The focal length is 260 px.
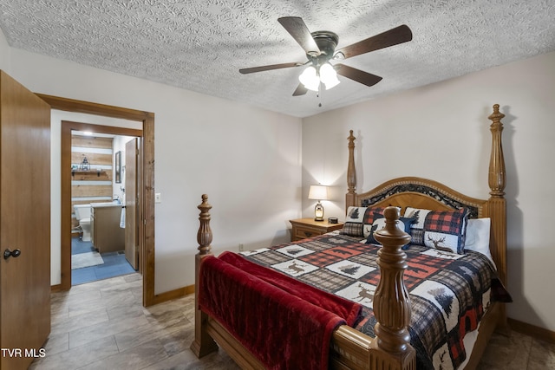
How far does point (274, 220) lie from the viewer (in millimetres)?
4051

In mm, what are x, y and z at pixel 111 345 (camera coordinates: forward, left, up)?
(2148, 1392, -1345)

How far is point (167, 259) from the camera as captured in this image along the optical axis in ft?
9.80

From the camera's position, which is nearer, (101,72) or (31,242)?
(31,242)

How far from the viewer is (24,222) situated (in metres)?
1.80

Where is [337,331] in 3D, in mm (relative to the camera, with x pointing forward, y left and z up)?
(1120, -263, -640)

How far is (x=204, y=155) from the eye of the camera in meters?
3.25

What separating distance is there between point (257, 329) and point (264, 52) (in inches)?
83.3

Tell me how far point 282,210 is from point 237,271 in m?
2.48

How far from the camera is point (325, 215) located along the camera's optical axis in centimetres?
409

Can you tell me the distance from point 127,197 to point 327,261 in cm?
358

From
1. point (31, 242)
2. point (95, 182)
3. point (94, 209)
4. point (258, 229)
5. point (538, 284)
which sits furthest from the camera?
point (95, 182)

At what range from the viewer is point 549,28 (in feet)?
6.07

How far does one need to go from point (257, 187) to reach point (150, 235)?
1553mm

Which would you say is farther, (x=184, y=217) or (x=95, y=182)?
(x=95, y=182)

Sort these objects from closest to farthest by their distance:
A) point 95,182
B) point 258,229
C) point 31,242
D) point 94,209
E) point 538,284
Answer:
point 31,242 → point 538,284 → point 258,229 → point 94,209 → point 95,182

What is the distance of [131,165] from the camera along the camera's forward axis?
4035 mm

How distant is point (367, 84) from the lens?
6.84 ft

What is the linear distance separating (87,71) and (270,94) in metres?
1.92

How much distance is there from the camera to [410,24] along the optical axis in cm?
182

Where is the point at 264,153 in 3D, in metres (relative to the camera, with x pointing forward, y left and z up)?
(3.88, 0.20, 0.47)

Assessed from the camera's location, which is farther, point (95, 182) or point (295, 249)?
point (95, 182)

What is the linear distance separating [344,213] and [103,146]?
19.4ft
